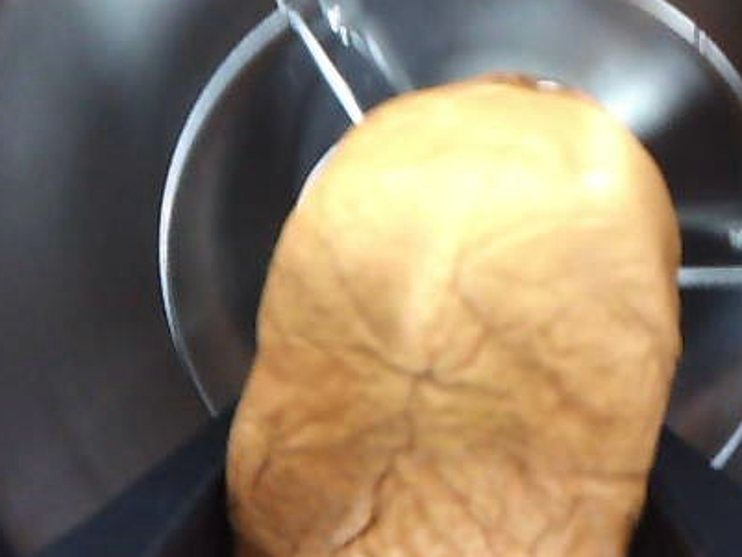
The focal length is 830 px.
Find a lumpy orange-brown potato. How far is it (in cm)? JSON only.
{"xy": [459, 383], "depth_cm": 7.6}
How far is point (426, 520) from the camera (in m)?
0.08
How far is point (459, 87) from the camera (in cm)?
8.5
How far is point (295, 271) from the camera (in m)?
0.08
